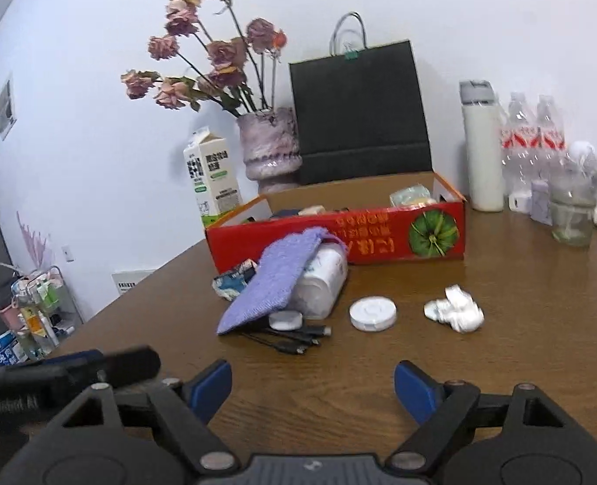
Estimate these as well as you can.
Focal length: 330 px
Query: Please report the distance between the lens and the flower vase located at [272, 148]. Use cm.
Result: 63.0cm
Query: how far away is the black paper bag located at [357, 113] from the camera in this shot
Use cm.
Result: 55.7cm
Query: From the camera, how far is the white bottle located at [482, 148]? Use cm.
Result: 45.6cm
Query: Estimate, in the real 3D scene, the distance from the blue-white crumpled packet located at [235, 281] to the flower vase located at [272, 148]. Use cm.
Result: 34.6cm
Query: depth from camera for the blue-white crumpled packet located at [235, 281]
Use cm.
Result: 37.4cm
